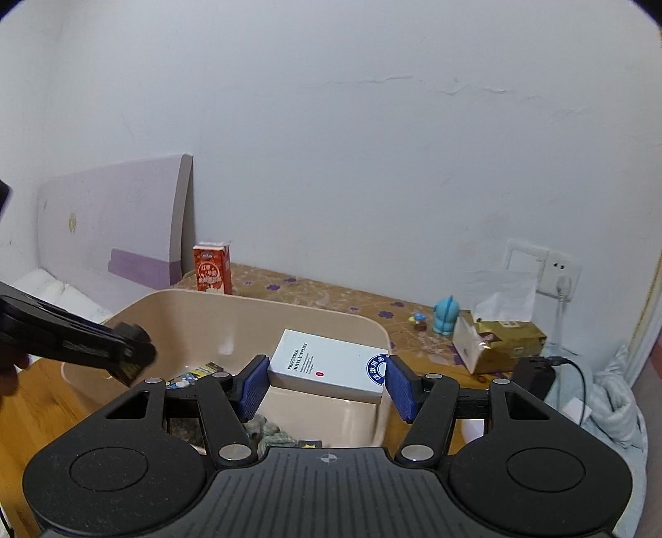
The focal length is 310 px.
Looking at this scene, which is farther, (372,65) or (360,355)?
(372,65)

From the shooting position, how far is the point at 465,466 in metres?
0.051

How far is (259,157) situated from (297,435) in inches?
23.50

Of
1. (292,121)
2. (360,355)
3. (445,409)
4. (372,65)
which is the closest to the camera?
(445,409)

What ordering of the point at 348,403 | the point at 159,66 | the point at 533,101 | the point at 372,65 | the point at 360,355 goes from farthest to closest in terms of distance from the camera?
1. the point at 159,66
2. the point at 372,65
3. the point at 533,101
4. the point at 348,403
5. the point at 360,355

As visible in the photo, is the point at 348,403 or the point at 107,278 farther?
the point at 107,278

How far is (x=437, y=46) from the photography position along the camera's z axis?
429 mm

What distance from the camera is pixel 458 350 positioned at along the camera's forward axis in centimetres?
48.0

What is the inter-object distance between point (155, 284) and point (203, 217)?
23.9 centimetres

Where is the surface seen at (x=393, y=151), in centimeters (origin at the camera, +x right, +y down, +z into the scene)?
(12.3, -27.2, 54.9)

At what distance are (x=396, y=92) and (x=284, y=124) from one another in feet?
0.832

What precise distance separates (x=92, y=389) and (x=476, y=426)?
1.371 feet

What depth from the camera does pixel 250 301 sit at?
352mm

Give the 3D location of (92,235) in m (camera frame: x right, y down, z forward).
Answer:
(-0.916, -0.214, 0.917)

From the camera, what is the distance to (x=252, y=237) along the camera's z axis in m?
0.747

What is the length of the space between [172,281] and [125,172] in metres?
0.429

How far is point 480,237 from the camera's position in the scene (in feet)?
1.782

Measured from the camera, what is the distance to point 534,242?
502 millimetres

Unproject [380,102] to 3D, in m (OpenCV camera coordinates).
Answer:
(0.099, -0.369, 0.520)

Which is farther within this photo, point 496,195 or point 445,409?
point 496,195

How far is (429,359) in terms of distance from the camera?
1.524 feet

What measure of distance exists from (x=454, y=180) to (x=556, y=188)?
0.688 feet

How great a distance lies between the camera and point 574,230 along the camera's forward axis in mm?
457
